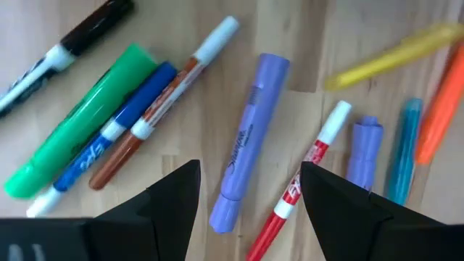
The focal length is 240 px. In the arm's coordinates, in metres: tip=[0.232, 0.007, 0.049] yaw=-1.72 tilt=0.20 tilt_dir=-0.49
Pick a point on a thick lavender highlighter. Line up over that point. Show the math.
Thick lavender highlighter: at (249, 141)
Going straight down, the gripper lands at: (245, 152)
Gap right in the image ≈ 0.002 m
Gap up in the image ≈ 0.007 m
Image right, in the arm's axes = (cos(yaw), sin(yaw)) = (cos(-1.72), sin(-1.72)) = (-0.149, -0.989)
Image up, in the arm's axes = (-sin(yaw), cos(yaw)) = (0.989, -0.149)
Move = gap right × image right + gap up × image up = 0.002 × (-0.149, -0.989) + 0.007 × (0.989, -0.149) = (0.007, -0.003) m
Goal = tip + move = (0.232, 0.007) + (0.007, -0.003) = (0.239, 0.004) m
Length of the move = √(0.007² + (-0.003)²) = 0.008 m
Lined up before moving (within 0.02 m)? 0.008 < 0.02, so yes
